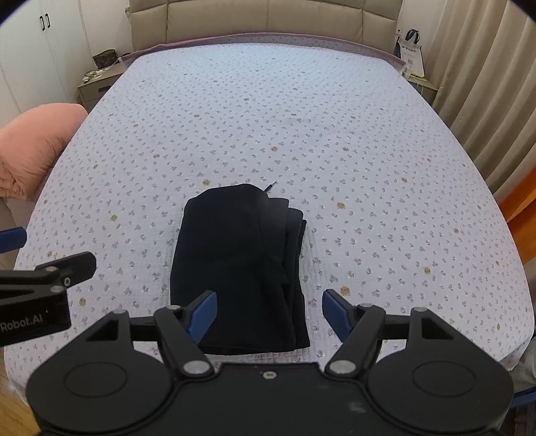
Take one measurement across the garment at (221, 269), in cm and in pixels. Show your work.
Physical size ≈ 24.4 cm
Edges: (171, 271), (297, 267)
Size in pixels = √((297 - 171)² + (271 - 267)²) = 126 px
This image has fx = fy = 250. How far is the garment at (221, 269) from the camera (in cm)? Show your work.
Distance from the camera = focal length · physical size / size in pixels = 250 · 24.4 / 126 = 48.4 cm
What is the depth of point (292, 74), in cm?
105.8
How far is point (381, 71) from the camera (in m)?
1.260
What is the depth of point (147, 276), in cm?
49.9
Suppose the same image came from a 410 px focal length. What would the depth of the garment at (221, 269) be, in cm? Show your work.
Distance from the camera = focal length · physical size / size in pixels = 410 · 24.4 / 126 = 79.4 cm
